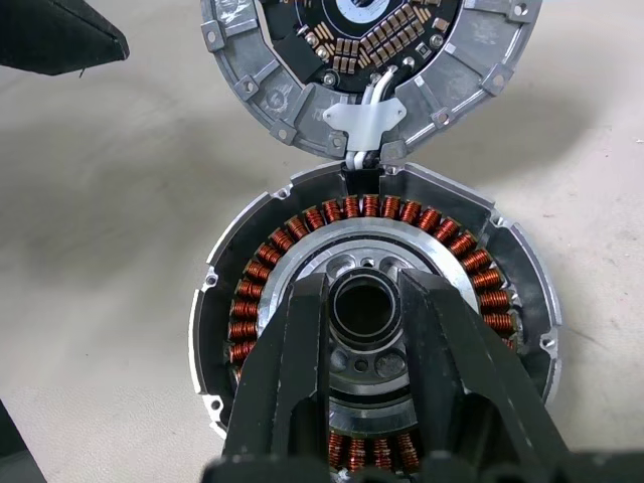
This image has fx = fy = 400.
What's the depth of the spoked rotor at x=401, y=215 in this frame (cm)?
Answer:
12.8
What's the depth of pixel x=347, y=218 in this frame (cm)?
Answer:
12.9
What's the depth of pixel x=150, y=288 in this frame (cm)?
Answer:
16.4
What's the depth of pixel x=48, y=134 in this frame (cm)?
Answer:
21.8
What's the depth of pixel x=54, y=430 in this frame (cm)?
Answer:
14.5
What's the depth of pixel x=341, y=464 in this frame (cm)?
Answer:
9.5
